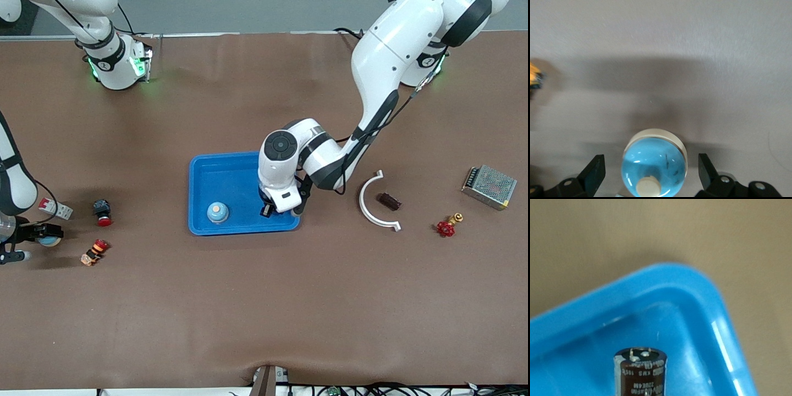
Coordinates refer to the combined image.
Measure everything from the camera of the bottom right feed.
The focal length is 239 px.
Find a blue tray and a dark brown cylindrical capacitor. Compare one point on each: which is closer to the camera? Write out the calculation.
Blue tray: pixel (548, 375), depth ~ 17.6 cm
Dark brown cylindrical capacitor: pixel (640, 388), depth ~ 12.8 cm
Comparison: 12.8 < 17.6
Closer to the camera: dark brown cylindrical capacitor
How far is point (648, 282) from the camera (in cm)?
13.6
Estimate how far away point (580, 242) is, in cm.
16.2
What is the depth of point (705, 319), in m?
0.145
